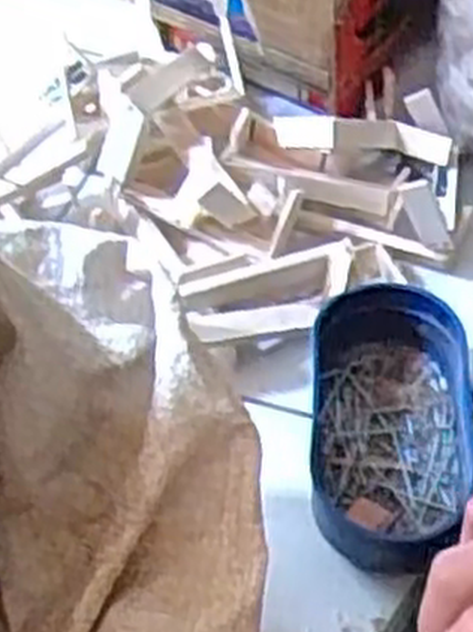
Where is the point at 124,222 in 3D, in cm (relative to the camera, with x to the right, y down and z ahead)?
(-6.9, -5.8, 68.7)

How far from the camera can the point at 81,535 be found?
499 millimetres

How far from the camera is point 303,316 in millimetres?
638

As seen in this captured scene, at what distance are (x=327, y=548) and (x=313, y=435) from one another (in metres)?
0.065

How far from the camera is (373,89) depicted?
758mm

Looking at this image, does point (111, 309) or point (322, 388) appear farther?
point (322, 388)

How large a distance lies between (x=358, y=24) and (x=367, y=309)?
0.203 m

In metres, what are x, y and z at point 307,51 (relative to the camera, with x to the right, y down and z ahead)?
(0.046, -0.171, 0.708)

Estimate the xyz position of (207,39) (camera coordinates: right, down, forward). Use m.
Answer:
(-0.020, -0.190, 0.755)

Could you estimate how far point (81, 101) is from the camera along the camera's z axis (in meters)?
0.719

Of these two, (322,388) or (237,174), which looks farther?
(237,174)

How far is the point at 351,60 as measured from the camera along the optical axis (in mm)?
708

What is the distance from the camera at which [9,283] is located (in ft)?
1.254

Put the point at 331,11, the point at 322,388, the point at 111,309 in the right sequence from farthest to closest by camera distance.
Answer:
the point at 331,11, the point at 322,388, the point at 111,309

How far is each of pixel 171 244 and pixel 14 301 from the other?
283 mm

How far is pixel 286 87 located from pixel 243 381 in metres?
0.239

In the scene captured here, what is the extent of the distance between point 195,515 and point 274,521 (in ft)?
0.435

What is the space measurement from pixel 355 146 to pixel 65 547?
342mm

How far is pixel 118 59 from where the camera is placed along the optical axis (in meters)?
0.782

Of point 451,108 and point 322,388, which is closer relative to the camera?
point 322,388

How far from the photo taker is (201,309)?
2.089 feet

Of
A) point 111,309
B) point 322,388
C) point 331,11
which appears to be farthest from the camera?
point 331,11

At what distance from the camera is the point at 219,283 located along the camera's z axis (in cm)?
63.0
